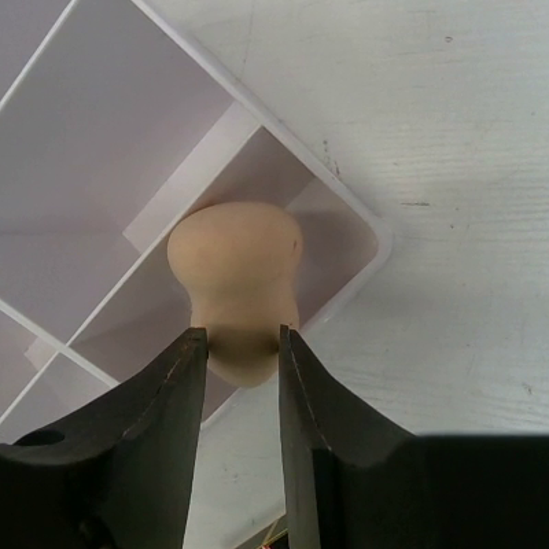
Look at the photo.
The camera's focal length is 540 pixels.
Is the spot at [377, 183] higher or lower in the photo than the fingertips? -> higher
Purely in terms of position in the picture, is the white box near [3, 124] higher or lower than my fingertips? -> higher
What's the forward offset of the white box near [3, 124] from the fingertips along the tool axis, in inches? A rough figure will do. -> 2 inches
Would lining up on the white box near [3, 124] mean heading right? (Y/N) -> N
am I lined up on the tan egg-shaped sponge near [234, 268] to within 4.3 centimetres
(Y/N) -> Y
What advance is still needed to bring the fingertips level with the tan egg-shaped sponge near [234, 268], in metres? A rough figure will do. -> 0.01 metres
